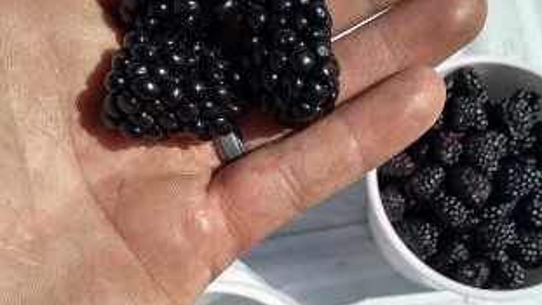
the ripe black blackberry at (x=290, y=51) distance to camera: 413 mm
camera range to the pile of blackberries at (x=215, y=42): 433 mm
